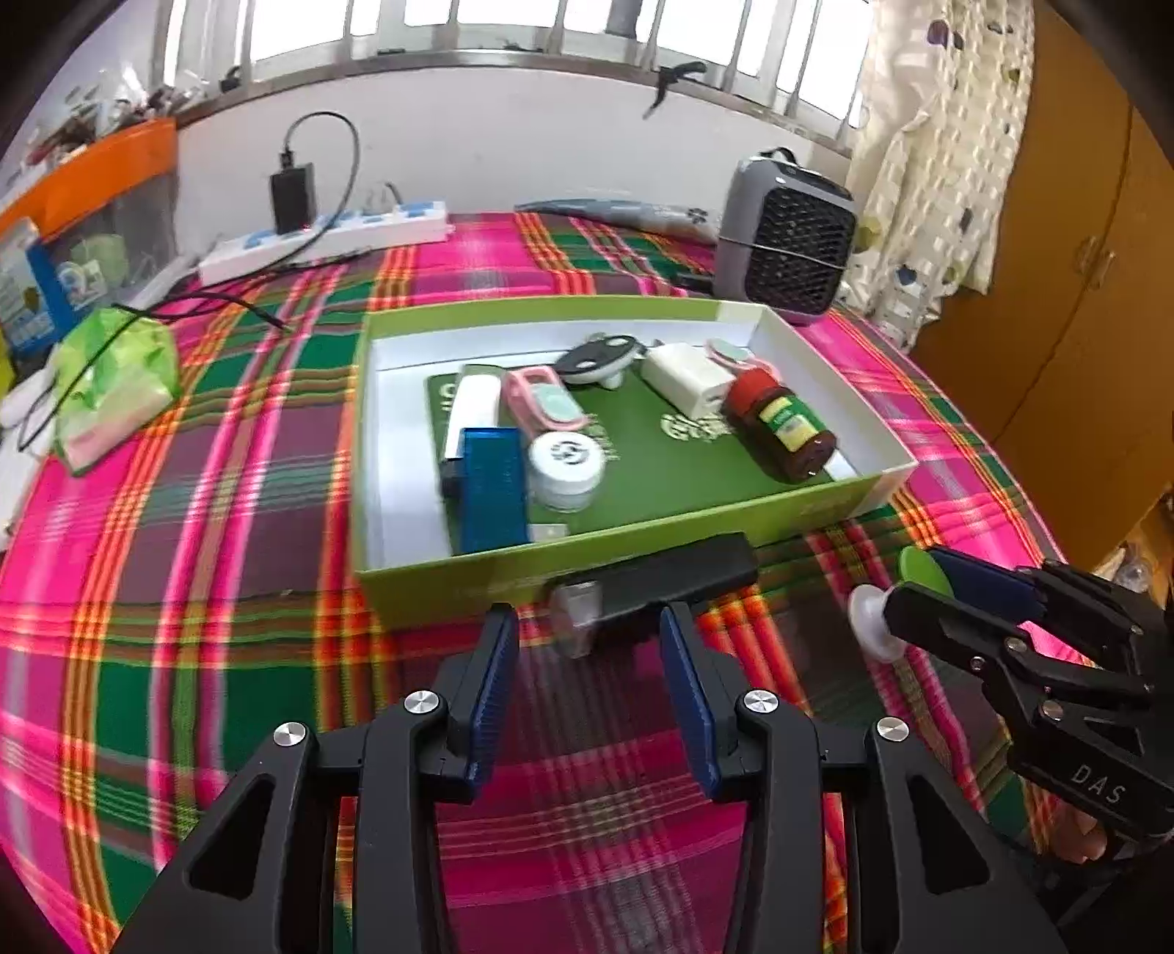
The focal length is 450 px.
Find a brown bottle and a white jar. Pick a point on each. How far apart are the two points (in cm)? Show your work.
Brown bottle: pixel (782, 423), depth ≈ 19.0 cm
White jar: pixel (567, 470), depth ≈ 15.9 cm
Gap in the image plane ≈ 9.9 cm
Depth gap = 19.0 − 15.9 = 3.1 cm
Total distance = √(gap in the image plane² + depth gap²) = √(9.9² + 3.1²) = 10.4 cm
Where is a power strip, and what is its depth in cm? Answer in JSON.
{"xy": [330, 241], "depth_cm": 31.0}
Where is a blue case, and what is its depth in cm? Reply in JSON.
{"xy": [492, 485], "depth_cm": 14.7}
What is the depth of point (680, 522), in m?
0.13
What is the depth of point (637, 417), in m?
0.21
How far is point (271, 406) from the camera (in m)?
0.19
